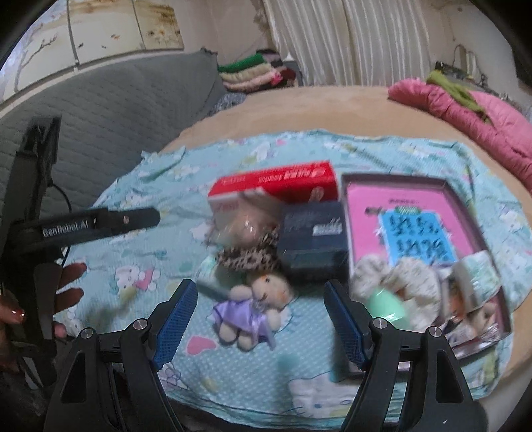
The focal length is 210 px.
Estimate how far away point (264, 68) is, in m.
1.466
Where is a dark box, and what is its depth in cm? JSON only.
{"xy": [313, 249], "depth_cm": 20.0}
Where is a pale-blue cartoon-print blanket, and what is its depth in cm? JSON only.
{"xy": [298, 384], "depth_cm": 15.6}
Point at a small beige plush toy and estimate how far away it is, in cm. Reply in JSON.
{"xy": [248, 318], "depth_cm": 19.5}
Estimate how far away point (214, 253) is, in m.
0.281
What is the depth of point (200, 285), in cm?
27.3
